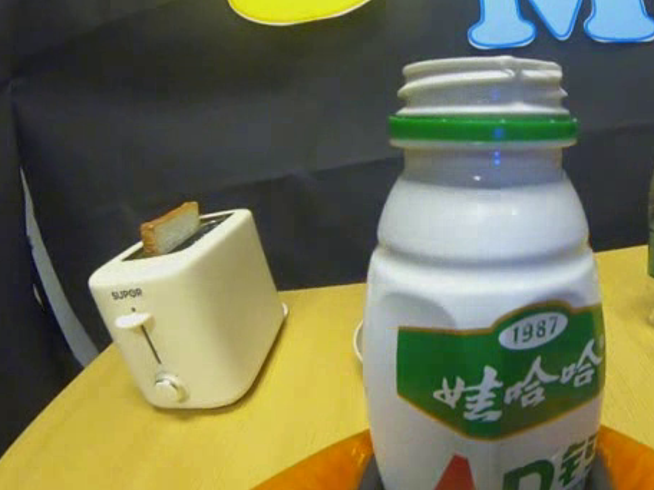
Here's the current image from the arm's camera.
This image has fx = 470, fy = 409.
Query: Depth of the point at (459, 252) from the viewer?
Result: 79mm
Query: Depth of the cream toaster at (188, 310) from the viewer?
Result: 374mm
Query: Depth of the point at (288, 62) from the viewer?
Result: 649mm
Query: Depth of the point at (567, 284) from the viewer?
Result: 77mm
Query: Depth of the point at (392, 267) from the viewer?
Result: 90mm
